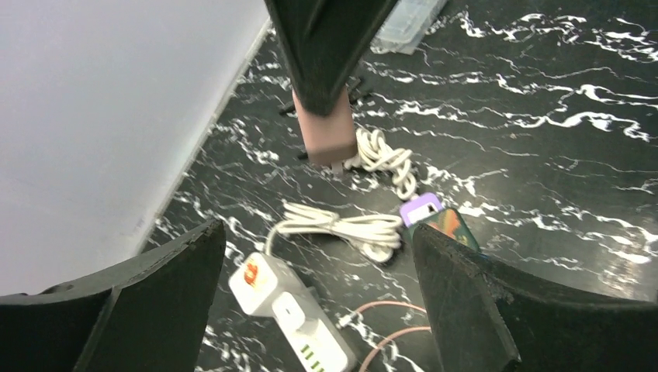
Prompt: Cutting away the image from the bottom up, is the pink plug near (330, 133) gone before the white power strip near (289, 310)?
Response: No

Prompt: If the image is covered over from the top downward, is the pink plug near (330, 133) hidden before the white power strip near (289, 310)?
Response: Yes

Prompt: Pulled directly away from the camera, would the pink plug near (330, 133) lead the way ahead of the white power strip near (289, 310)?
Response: No

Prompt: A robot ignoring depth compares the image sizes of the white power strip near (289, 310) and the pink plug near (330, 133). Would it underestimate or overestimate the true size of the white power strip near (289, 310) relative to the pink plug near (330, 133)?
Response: Underestimate

